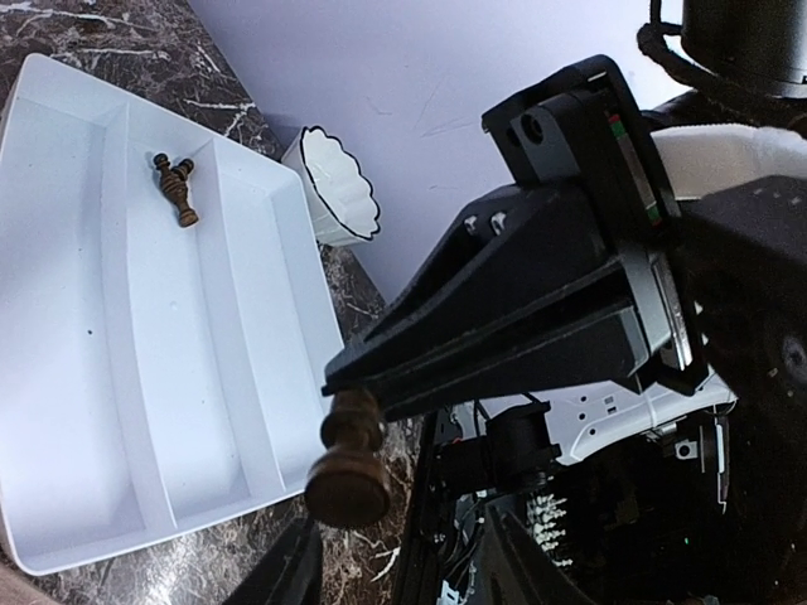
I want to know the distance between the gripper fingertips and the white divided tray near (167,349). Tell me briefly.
201 millimetres.
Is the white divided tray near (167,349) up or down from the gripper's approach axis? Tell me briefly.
Shift down.
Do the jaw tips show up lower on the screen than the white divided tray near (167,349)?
Yes.
